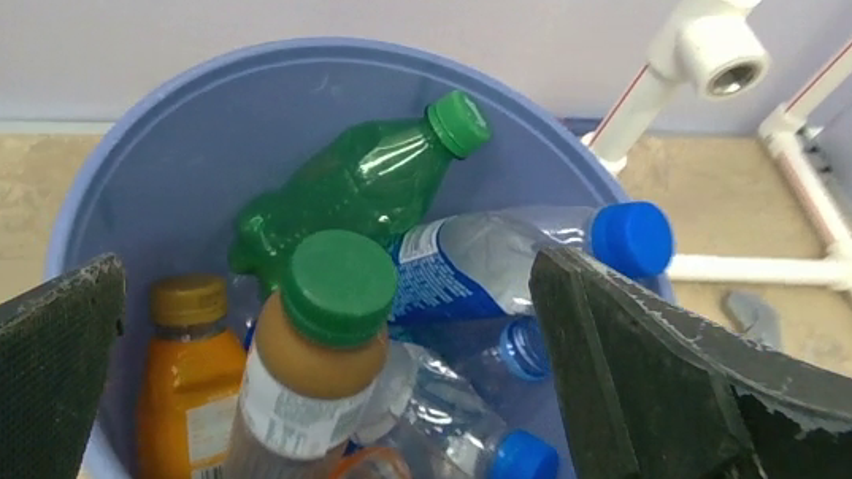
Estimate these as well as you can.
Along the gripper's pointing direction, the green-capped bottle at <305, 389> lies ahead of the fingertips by 1.8 centimetres.
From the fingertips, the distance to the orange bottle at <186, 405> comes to 23.3 centimetres.
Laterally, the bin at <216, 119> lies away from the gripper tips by 6.7 centimetres to the left.
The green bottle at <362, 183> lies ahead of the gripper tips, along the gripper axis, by 12.8 centimetres.
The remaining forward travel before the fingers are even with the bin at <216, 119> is 14.4 centimetres.
